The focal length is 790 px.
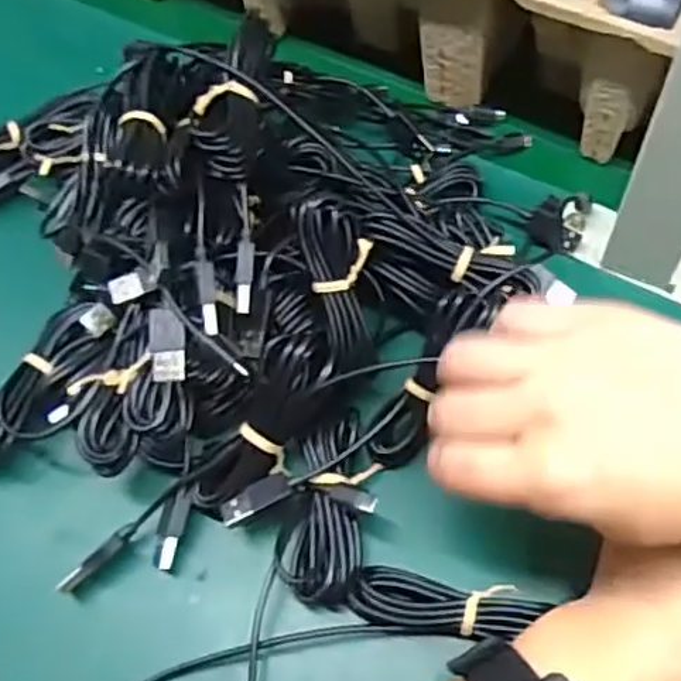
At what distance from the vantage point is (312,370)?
13.89 inches

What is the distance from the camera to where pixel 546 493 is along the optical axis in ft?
0.77

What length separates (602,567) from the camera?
0.998 ft

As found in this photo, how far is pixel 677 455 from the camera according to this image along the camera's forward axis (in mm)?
232

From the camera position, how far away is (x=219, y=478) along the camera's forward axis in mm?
358

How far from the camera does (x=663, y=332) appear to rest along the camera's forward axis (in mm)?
246

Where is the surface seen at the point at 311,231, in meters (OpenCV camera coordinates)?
(-0.010, -0.049, 0.355)

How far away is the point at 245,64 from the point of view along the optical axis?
1.179 feet

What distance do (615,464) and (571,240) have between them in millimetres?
203

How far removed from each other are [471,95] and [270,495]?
273 mm

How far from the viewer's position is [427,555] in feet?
1.16

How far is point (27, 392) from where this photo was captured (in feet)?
1.25

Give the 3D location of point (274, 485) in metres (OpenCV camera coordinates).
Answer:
(-0.025, 0.062, 0.349)

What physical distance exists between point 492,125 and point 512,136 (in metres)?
0.01

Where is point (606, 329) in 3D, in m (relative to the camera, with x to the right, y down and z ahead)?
(0.088, -0.004, 0.246)

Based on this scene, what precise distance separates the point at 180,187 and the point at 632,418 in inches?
8.22
